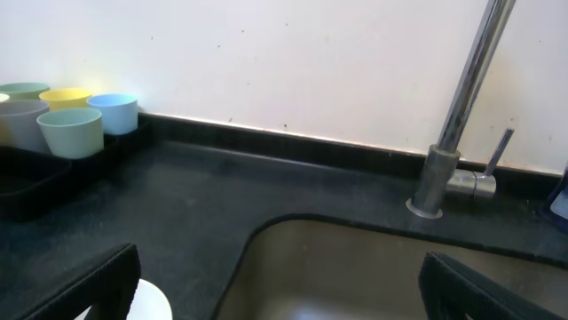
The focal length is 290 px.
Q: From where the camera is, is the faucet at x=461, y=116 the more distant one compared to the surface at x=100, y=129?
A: Nope.
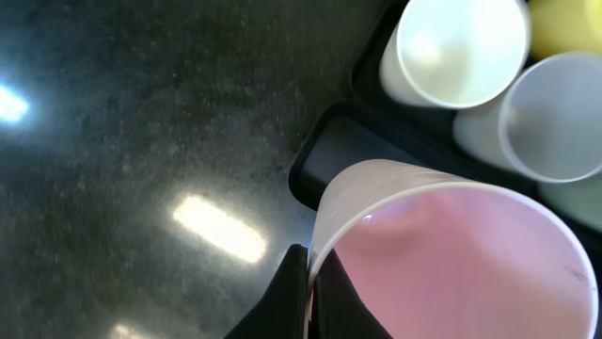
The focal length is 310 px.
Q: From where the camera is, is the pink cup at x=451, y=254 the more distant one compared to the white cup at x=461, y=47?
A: Nope.
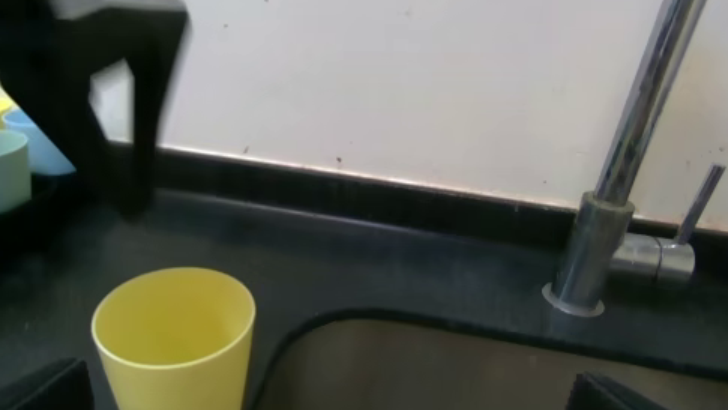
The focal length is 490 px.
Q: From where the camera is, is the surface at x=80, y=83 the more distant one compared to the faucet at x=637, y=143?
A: Nope.
